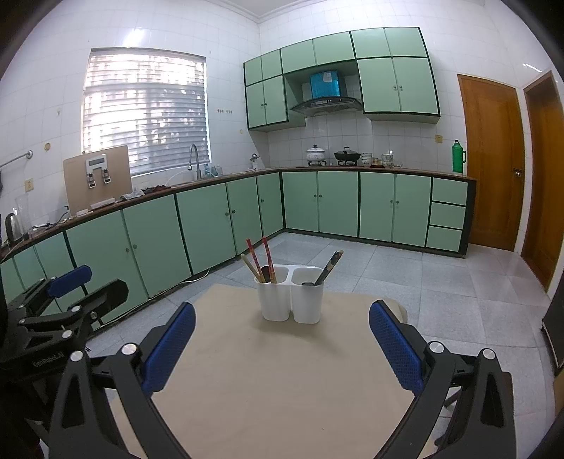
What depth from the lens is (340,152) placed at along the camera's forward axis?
85.42 inches

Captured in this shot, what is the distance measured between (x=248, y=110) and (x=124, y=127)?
165.9 centimetres

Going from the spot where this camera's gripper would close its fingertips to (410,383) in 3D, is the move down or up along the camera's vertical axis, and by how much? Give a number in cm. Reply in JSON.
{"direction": "down", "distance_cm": 2.4}

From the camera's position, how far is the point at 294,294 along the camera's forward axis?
0.452 meters

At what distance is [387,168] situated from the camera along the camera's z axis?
1.821 meters

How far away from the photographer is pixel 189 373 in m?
0.349

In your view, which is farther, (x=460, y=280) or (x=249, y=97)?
(x=249, y=97)

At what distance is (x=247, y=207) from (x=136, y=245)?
3.661ft

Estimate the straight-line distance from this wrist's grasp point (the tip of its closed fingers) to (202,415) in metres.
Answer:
0.322

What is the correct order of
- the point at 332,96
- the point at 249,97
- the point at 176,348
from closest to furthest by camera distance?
the point at 176,348 → the point at 332,96 → the point at 249,97

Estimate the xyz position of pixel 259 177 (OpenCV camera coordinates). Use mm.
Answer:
(-230, -658, 2176)

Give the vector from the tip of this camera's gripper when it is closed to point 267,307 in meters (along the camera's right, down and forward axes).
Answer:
(-0.035, 0.119, 0.356)

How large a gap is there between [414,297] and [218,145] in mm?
2451

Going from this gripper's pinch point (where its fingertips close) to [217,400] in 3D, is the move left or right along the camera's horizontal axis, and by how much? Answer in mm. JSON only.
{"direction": "left", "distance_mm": 115}

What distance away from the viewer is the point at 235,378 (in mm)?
344

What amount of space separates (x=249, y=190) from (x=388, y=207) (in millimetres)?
1363

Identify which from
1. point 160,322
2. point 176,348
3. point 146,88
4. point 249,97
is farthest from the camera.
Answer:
point 249,97

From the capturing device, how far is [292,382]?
0.333 m

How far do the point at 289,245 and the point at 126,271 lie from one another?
1.588 meters

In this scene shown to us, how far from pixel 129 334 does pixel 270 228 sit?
1.802 metres

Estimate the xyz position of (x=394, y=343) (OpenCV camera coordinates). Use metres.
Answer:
(0.054, 0.049, 0.085)

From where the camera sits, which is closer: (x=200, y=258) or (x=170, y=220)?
(x=170, y=220)

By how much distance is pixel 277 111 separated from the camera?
2277mm

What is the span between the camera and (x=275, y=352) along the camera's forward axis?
1.329 feet

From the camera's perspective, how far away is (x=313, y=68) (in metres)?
1.845

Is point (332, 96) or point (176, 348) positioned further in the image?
point (332, 96)

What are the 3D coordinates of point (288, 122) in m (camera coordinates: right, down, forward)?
(0.073, -1.424, 2.347)
